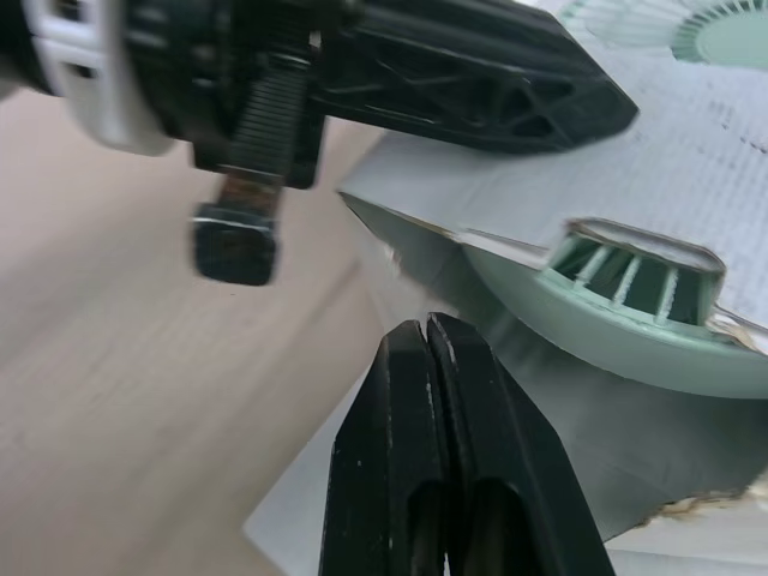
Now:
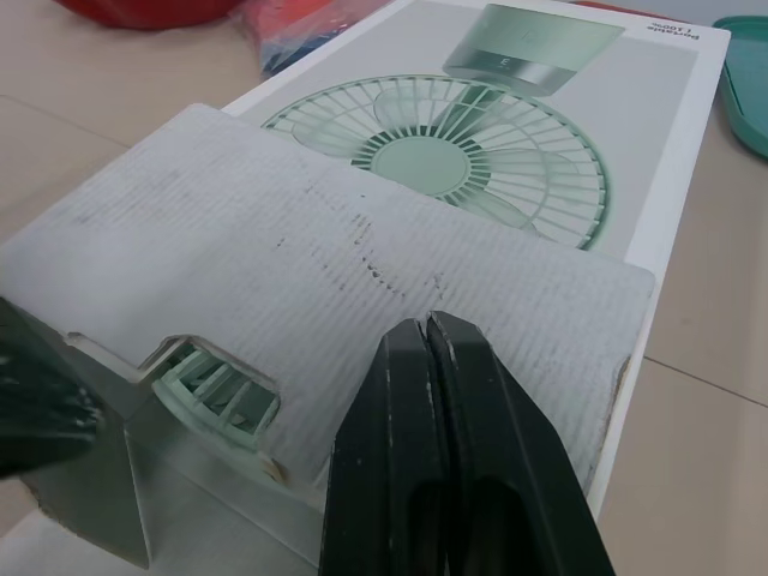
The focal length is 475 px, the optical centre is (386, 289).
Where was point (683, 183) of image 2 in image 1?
out of view
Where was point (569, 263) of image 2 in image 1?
out of view
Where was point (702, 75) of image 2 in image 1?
out of view
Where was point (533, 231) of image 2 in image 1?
out of view
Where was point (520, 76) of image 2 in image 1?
out of view
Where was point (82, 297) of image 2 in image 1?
[400, 174]
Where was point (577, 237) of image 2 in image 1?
out of view
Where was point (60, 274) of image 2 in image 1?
[372, 157]
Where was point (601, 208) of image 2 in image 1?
out of view
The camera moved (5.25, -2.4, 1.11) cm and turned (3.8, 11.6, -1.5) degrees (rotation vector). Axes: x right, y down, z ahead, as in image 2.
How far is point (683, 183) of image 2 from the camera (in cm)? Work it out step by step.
Same point in image 1: out of view, so can't triangulate
Estimated depth ≈ 13.9 cm
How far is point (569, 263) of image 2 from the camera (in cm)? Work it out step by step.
Same point in image 1: out of view, so can't triangulate
Estimated depth ≈ 11.8 cm
